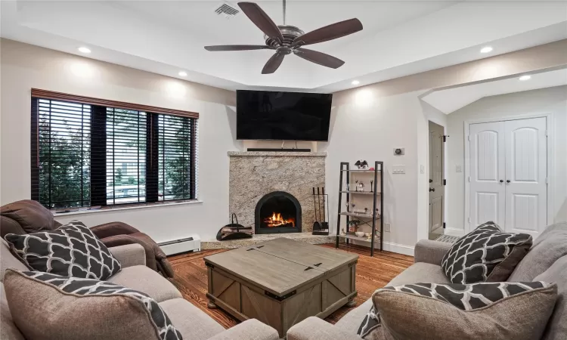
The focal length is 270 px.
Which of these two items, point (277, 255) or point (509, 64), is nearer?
point (277, 255)

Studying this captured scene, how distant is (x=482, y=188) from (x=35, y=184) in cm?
645

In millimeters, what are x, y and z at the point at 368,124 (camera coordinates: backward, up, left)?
(-4285, 726, -1350)

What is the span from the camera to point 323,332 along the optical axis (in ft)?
3.31

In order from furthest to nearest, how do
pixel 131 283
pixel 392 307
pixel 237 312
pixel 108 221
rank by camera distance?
pixel 108 221, pixel 237 312, pixel 131 283, pixel 392 307

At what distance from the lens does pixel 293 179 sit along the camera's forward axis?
4672mm

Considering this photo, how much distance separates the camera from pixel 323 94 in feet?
15.0

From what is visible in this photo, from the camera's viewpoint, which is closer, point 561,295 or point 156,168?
point 561,295

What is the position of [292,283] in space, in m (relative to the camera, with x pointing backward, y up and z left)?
(-1.88, -0.79, -0.06)

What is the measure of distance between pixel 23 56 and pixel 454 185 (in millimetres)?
6491

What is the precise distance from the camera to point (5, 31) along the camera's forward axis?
102 inches

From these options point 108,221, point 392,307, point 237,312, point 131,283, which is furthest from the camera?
point 108,221

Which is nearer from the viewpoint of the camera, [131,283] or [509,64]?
[131,283]

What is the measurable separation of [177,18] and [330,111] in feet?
8.76

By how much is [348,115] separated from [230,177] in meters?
2.20

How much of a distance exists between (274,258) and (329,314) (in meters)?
0.64

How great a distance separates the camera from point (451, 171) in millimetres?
5078

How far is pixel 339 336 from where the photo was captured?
99 centimetres

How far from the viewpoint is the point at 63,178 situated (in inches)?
123

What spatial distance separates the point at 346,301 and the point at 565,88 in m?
4.69

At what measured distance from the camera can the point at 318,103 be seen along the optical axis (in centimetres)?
458

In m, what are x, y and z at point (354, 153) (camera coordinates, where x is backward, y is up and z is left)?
(-4.43, 0.27, -1.17)

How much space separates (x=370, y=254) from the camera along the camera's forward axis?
3936mm
